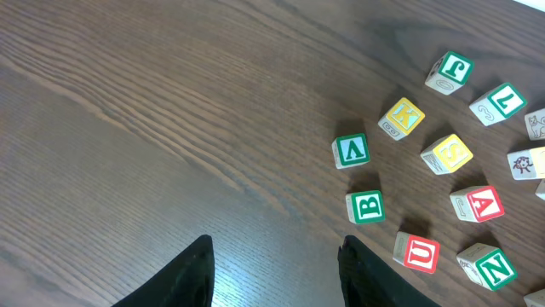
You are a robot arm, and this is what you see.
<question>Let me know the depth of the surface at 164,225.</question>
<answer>313 mm</answer>
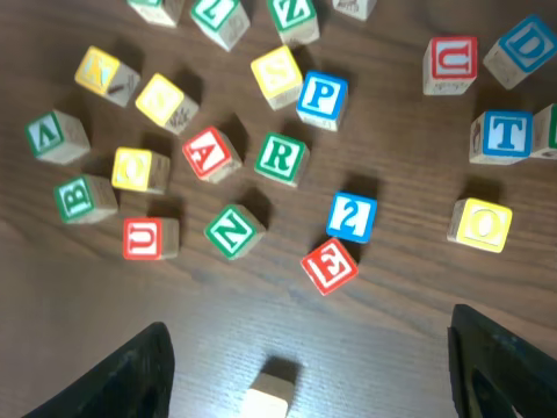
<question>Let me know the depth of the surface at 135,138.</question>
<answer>326 mm</answer>
